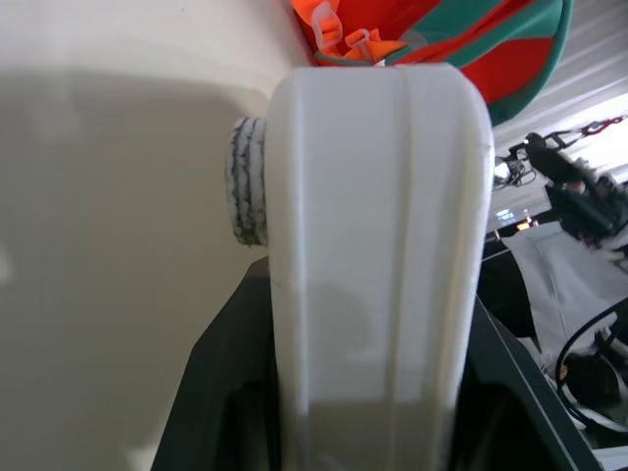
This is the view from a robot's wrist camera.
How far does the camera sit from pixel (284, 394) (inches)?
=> 2.4 in
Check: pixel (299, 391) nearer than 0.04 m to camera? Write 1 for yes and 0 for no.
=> 0
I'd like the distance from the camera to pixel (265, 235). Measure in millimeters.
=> 65 mm
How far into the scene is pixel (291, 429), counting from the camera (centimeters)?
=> 6.1 cm
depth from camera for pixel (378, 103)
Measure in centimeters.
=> 5.7 cm
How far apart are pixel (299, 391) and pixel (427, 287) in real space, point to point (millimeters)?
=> 25 mm
